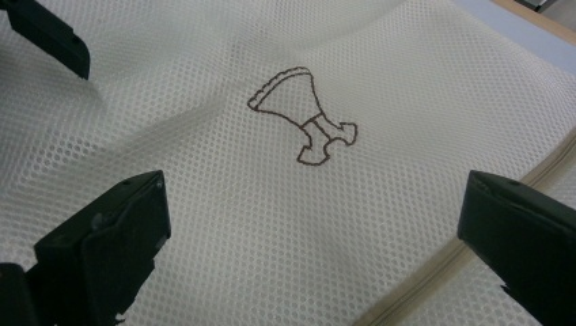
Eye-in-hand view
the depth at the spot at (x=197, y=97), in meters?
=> The distance between the lens and the spot at (x=197, y=97) is 0.189 meters.
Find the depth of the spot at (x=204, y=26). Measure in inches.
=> Along the camera's viewing axis, the spot at (x=204, y=26) is 8.6 inches out.
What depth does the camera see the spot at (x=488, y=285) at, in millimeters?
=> The range from the camera to the spot at (x=488, y=285) is 145 millimeters.
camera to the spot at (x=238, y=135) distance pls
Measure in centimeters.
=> Measured from the camera, the spot at (x=238, y=135) is 19.4 centimeters away.
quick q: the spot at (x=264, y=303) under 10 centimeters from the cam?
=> No.
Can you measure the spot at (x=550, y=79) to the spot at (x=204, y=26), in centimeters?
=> The segment joining the spot at (x=550, y=79) and the spot at (x=204, y=26) has a length of 26.5 centimeters.
